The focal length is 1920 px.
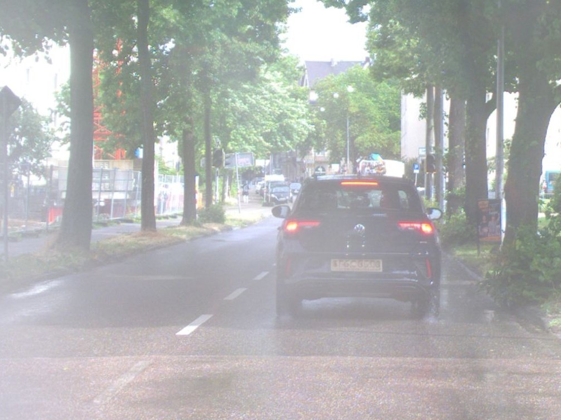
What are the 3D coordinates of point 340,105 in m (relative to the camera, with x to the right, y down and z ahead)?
(0.62, -1.07, 19.81)

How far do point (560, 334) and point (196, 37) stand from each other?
44570mm

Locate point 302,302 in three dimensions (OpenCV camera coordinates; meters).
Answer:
(0.23, 0.95, 19.73)

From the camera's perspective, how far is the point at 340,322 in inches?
770

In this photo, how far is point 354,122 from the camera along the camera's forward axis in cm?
1963

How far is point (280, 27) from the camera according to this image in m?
65.1

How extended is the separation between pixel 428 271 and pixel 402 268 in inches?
13.0

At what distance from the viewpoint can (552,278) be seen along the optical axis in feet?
71.4

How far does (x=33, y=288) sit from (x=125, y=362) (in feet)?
41.1

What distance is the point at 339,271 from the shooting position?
19.8 meters

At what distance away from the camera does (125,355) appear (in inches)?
614

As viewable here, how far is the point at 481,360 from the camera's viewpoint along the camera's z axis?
1949 cm

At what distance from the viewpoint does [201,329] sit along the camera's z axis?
1842cm

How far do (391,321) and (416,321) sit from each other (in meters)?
0.26

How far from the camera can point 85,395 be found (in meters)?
12.6

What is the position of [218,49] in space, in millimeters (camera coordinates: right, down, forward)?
(-2020, -5237, 63087)
